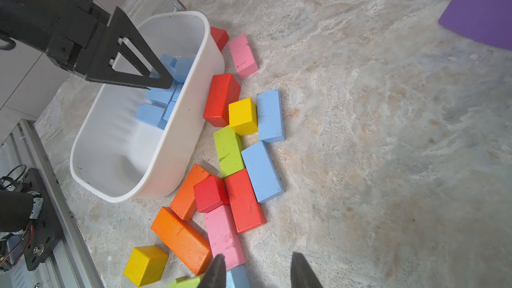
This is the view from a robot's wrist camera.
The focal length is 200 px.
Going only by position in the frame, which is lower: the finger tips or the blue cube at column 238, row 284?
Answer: the blue cube at column 238, row 284
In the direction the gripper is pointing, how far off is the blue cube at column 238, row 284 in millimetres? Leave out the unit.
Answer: 53
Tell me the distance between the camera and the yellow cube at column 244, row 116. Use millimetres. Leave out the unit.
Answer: 235
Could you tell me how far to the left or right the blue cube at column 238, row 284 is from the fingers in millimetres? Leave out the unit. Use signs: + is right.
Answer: -20
